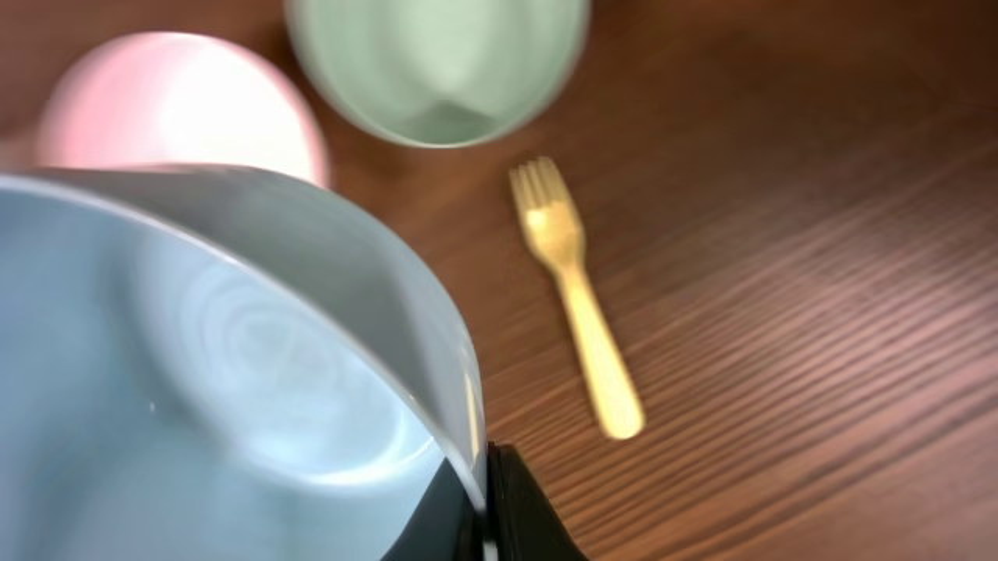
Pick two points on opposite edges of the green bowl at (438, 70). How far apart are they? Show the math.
Actual size ≈ 13.7 cm
Opposite edges: (307, 74), (568, 74)
Size in pixels = 568 − 307 = 261 px
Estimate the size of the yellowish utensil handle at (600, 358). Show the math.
Actual size ≈ 10.3 cm
Opposite edges: (571, 268), (627, 437)
Size in pixels = √((627 − 571)² + (437 − 268)²) = 178 px
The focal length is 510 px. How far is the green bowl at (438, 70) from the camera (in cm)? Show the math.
Depth = focal length × actual size / size in pixels = 510 × 13.7 / 261 = 26.8 cm
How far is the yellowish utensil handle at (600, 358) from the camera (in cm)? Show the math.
Depth = focal length × actual size / size in pixels = 510 × 10.3 / 178 = 29.5 cm
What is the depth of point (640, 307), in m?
0.28
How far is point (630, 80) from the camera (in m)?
0.26
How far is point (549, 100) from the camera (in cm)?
26.6
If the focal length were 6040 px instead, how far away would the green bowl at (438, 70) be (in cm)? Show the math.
Depth = focal length × actual size / size in pixels = 6040 × 13.7 / 261 = 317.0 cm
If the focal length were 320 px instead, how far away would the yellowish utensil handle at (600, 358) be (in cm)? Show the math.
Depth = focal length × actual size / size in pixels = 320 × 10.3 / 178 = 18.5 cm
